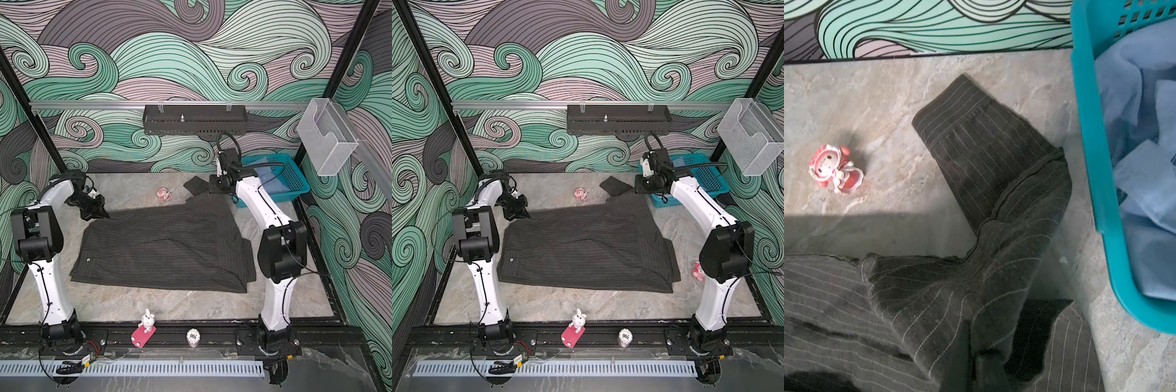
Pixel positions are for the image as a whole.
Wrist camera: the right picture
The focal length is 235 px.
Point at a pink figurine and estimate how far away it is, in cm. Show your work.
Position in the image: (835, 168)
Edge pixels: (815, 181), (849, 160)
Size in pixels = sqrt((849 - 815)^2 + (181 - 160)^2) = 40 px
True size ≈ 4.9 cm
Depth = focal length * true size / size in pixels = 235 * 4.9 / 40 = 28.8 cm
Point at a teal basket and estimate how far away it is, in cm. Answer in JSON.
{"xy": [1089, 137], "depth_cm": 17.6}
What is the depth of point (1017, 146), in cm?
28.7
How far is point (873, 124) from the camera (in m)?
0.331
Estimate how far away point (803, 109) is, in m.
0.356
